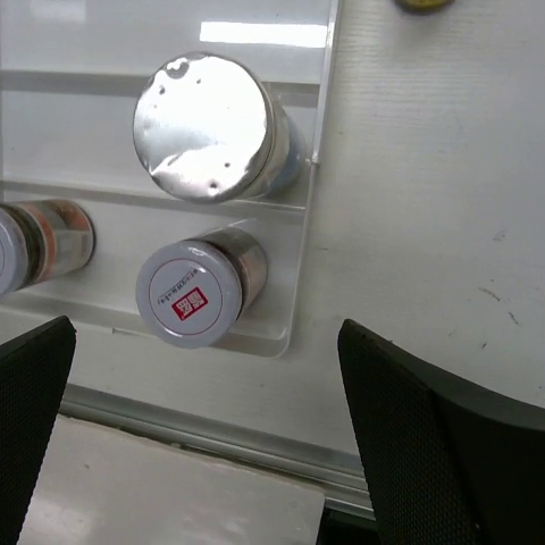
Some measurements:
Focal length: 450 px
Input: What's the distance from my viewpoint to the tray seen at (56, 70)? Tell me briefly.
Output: Close to 34.7cm.
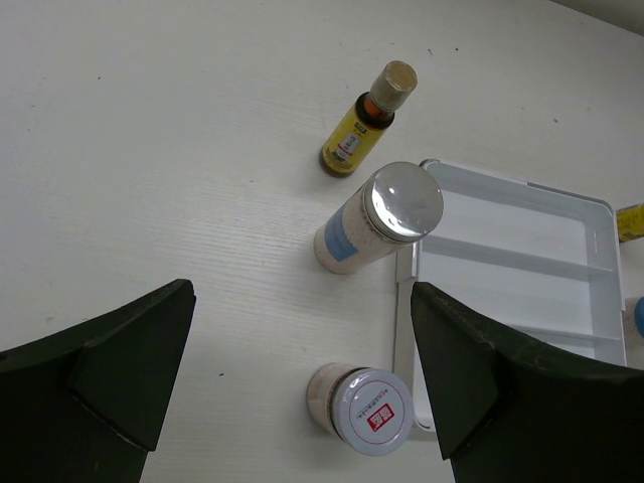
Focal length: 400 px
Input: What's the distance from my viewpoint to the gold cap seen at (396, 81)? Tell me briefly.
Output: Close to 29.6cm.
